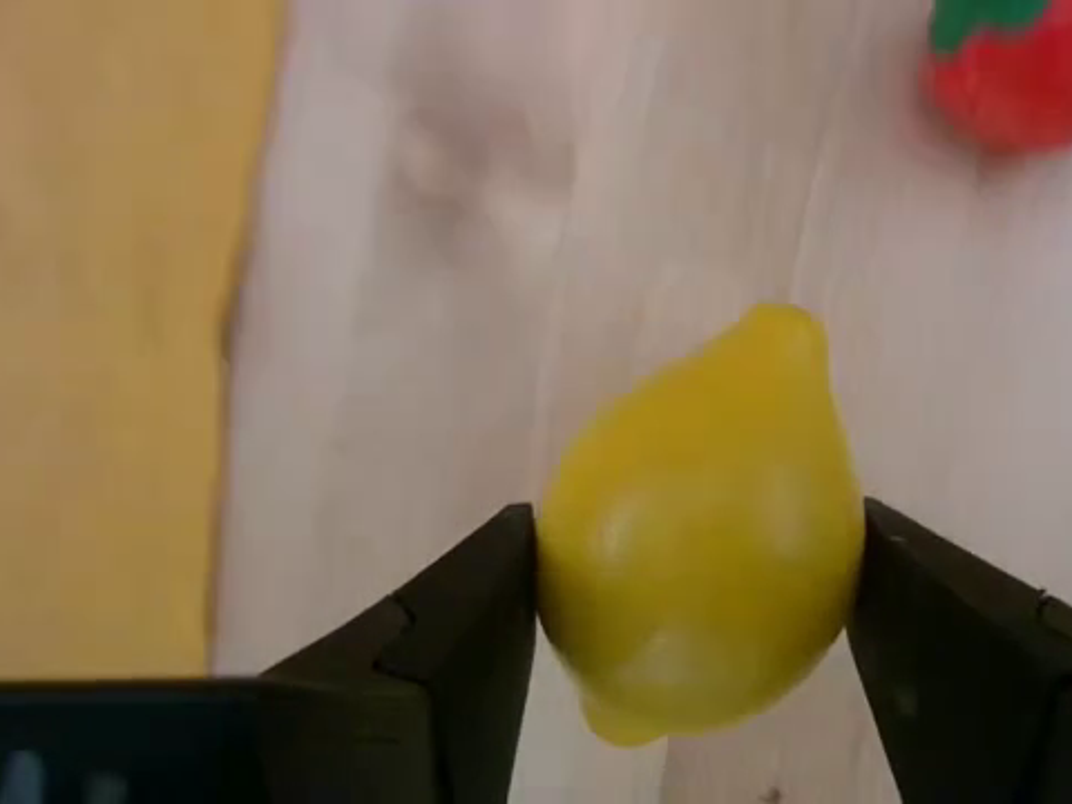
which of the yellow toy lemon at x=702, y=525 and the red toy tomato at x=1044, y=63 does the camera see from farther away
red toy tomato
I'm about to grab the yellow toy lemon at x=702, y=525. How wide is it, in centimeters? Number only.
4.1
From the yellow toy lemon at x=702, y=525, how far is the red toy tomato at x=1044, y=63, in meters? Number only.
0.119
